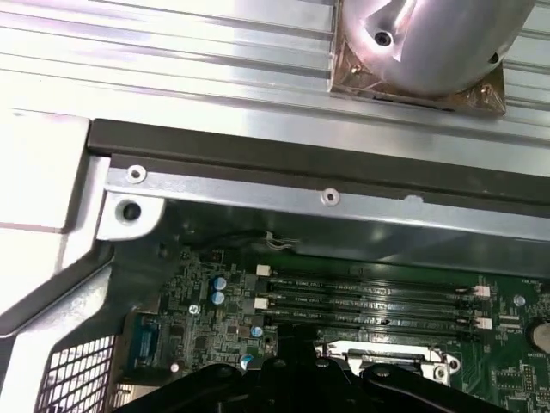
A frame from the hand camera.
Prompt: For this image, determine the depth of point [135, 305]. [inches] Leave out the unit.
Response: 6.1

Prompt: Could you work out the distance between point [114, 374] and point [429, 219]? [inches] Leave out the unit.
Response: 7.0

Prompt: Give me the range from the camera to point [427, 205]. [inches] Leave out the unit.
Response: 3.6

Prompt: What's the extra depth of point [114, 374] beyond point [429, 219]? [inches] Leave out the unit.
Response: 3.5

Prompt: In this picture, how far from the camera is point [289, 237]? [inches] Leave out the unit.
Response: 8.0

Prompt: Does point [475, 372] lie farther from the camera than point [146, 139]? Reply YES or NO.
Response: YES

